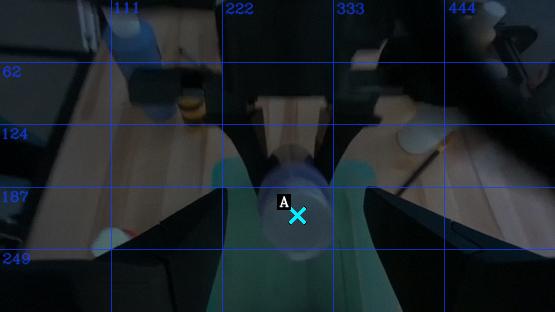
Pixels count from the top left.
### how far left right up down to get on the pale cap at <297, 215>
Left by 0.3 centimetres and down by 0.1 centimetres

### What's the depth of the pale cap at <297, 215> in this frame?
~10.3 centimetres

